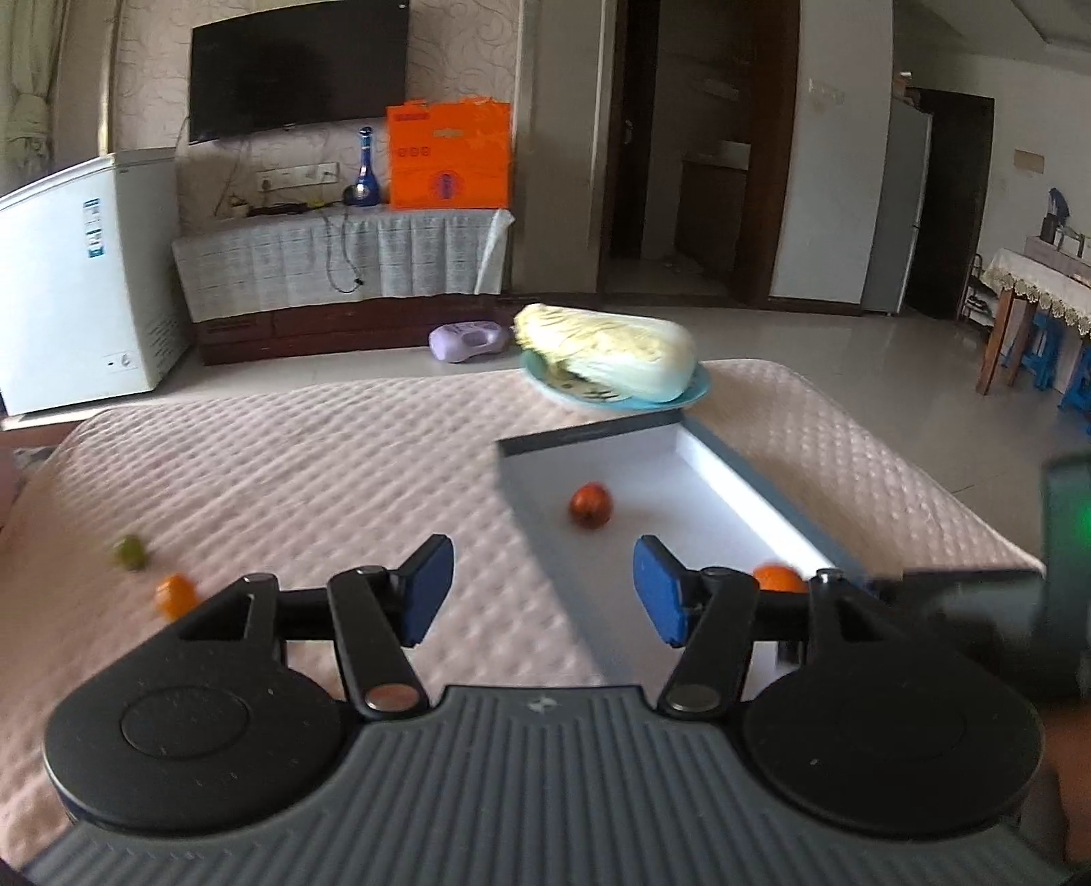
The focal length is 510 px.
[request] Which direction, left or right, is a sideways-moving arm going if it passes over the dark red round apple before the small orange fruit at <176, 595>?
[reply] left
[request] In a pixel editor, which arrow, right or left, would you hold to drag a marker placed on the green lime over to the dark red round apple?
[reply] right
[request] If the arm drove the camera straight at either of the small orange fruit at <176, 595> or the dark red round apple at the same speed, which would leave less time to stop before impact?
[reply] the small orange fruit
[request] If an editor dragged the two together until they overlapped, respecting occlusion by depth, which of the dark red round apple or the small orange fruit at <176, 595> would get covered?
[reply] the dark red round apple
